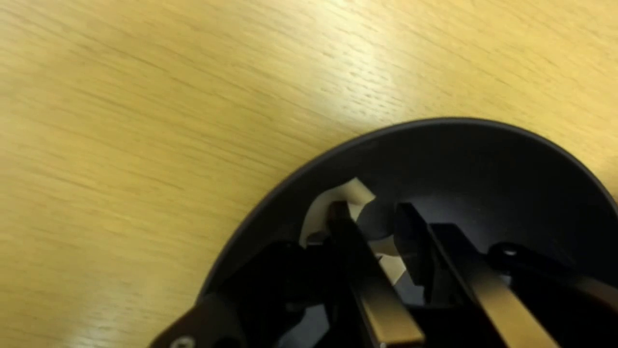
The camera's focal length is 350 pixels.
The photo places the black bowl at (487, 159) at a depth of 15.5 centimeters.
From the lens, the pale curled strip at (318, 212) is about 16.2 centimeters away.
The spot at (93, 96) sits 14.7 centimeters from the camera.
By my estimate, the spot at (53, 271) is 15.7 centimeters from the camera.
